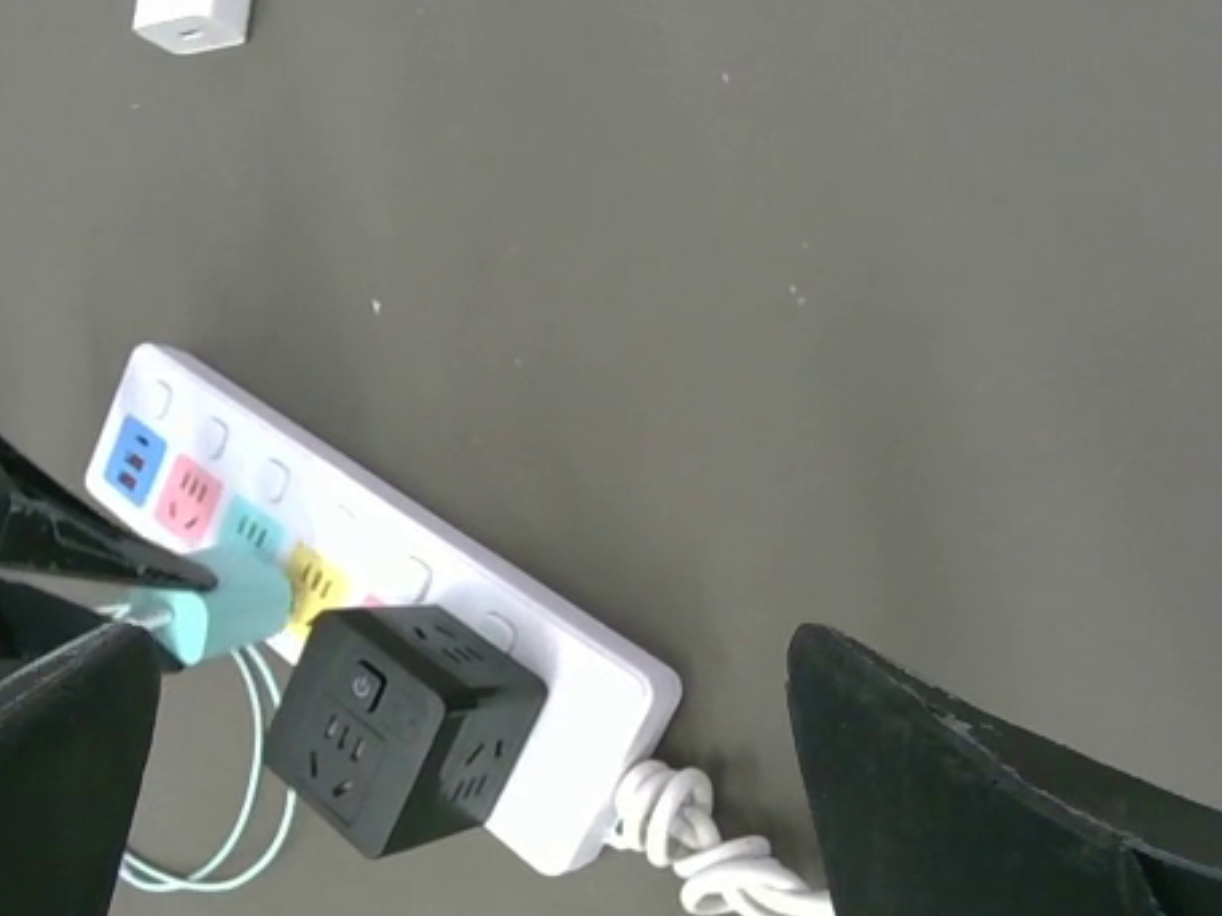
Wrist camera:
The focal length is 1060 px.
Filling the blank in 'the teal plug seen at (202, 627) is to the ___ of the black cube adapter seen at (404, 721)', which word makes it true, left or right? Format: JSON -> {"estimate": "left"}
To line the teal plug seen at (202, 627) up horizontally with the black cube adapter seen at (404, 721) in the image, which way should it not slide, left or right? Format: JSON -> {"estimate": "left"}
